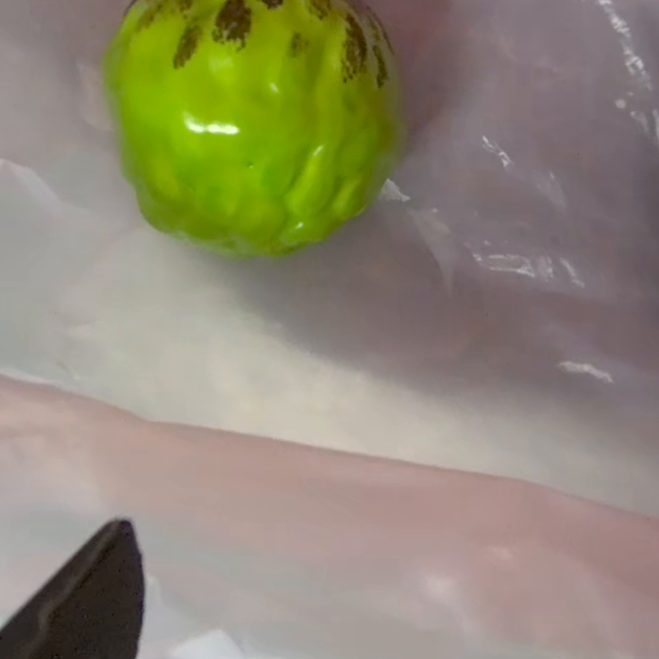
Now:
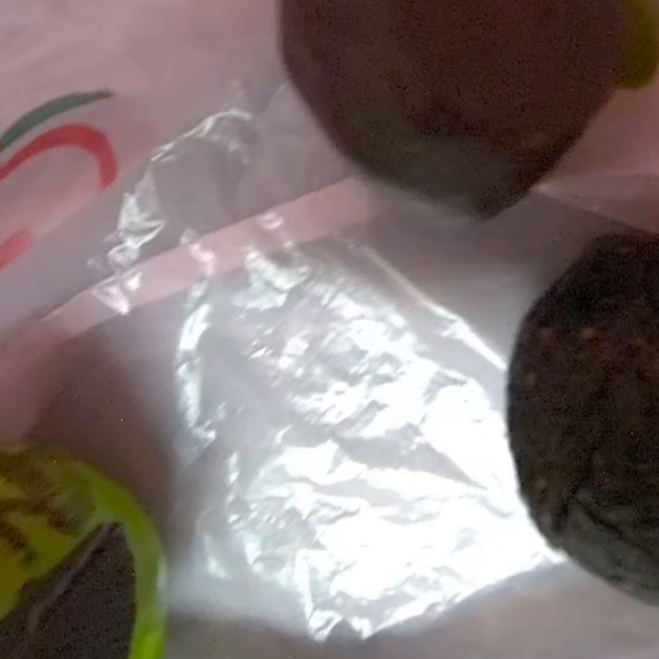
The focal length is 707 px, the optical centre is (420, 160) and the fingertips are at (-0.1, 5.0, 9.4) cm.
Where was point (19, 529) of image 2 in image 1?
[365, 52]
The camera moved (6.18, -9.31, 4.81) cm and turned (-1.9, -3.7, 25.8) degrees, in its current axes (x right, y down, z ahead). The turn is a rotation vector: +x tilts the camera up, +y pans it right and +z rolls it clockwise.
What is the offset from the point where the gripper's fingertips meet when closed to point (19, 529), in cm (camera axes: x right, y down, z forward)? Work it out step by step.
Match in image 1: (365, 52)
Lens distortion: small
Corrected for the turn = (365, 52) rotated by (1.9, 3.7, -25.8) degrees = (362, 54)
Shift in y = 54 - 529 = -475 px
Pixels from centre = 54 - 160 = -106 px
Depth = (focal length · move down - pixels from centre · move ahead) / shift = (707 · (-9.31) - (-106) · 4.81) / (-475) = (-6582.17 - (-509.86)) / (-475) = -6072.31 / (-475) = 12.8 cm
Right of the camera ≈ -7.3 cm
Down from the camera ≈ 6.3 cm
Offset = (right, down, depth) - fingertips = (-7.3, 6.3, 12.8) - (-0.1, 5.0, 9.4) = (-7.2, 1.3, 3.4) cm
If I closed now, would that point be between the fingertips? no
